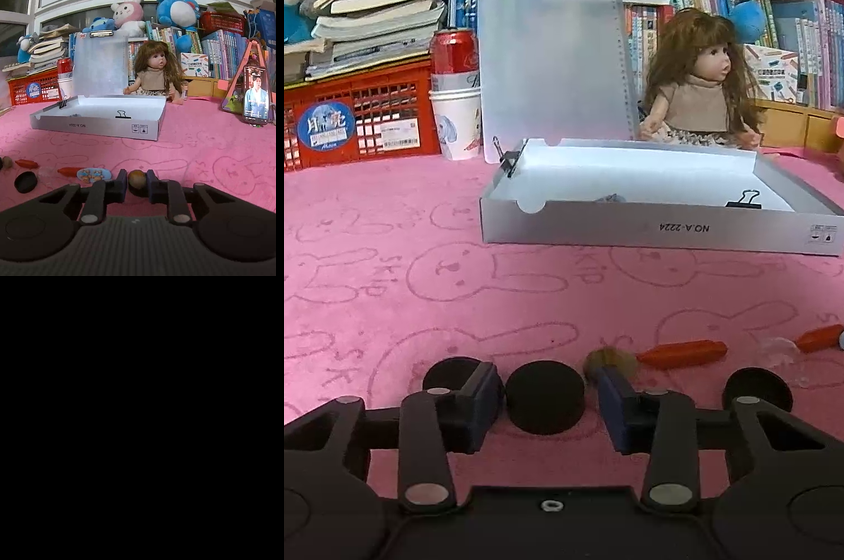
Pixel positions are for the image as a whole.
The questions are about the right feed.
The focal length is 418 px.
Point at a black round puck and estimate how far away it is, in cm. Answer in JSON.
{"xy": [545, 403], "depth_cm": 16.0}
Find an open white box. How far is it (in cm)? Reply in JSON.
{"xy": [666, 234], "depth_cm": 29.2}
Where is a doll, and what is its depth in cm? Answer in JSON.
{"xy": [699, 84], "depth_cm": 52.6}
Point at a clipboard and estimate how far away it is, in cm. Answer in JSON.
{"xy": [554, 61], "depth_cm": 54.7}
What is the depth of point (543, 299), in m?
0.244
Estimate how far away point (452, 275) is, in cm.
27.0
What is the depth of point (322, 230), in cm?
34.3
